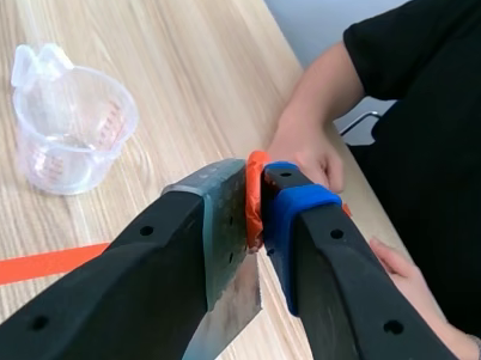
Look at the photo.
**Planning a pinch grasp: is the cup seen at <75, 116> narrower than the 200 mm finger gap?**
Yes.

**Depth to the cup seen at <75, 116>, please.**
About 437 mm from the camera.

